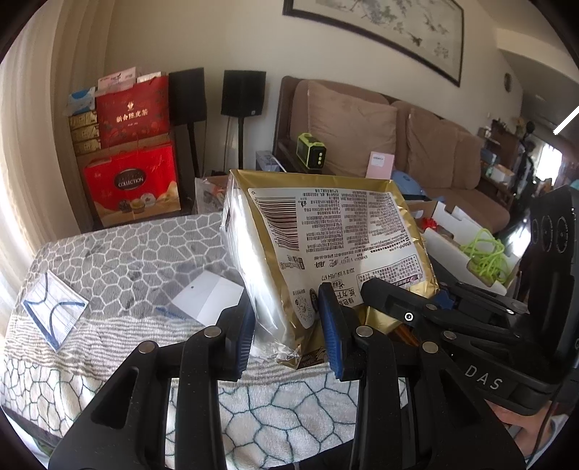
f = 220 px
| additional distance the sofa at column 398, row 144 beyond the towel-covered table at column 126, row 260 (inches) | 33.7 |
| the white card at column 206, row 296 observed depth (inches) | 10.1 |
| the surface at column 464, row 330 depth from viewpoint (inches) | 2.8 |
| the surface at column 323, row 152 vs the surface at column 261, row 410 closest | surface at column 261, row 410 |
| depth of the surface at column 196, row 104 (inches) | 27.7 |
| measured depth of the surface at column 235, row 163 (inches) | 44.5 |
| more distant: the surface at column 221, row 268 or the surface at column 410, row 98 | surface at column 410, row 98 |
